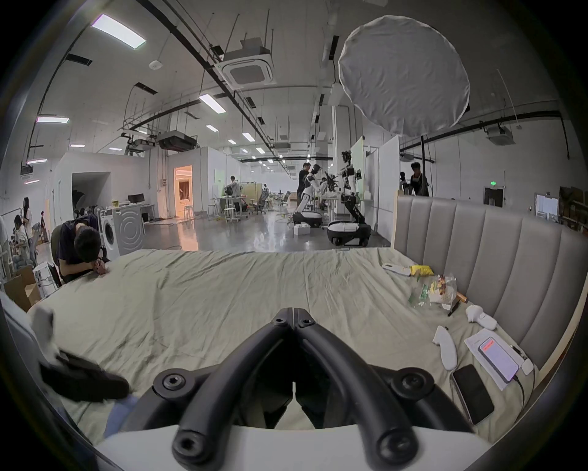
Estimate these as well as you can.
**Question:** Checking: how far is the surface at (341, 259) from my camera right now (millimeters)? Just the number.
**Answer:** 901

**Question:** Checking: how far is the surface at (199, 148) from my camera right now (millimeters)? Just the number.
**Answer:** 6047

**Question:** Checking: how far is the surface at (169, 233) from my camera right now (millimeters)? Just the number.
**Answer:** 4032

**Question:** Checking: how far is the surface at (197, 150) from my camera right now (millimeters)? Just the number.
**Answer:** 6054

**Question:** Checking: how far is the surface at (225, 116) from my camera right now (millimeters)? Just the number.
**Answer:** 5696

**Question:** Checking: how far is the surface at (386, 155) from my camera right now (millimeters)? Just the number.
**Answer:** 2595

